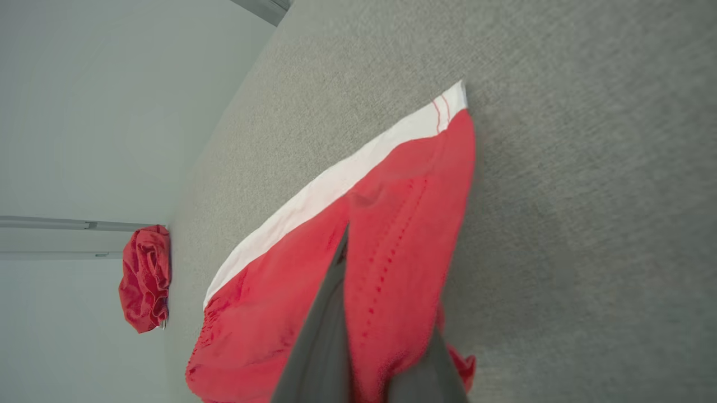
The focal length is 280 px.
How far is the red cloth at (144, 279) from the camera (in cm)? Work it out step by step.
Real span ≈ 20.0 cm
Opposite edges: (140, 332), (150, 226)
Apparent span = √((150 - 140)² + (332 - 226)²) = 106 px
Distance from the camera = focal length · real span / apparent span = 280 · 20.0 / 106 = 52.8 cm
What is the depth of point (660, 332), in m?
0.088
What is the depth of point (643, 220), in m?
0.092
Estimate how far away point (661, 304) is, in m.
0.088
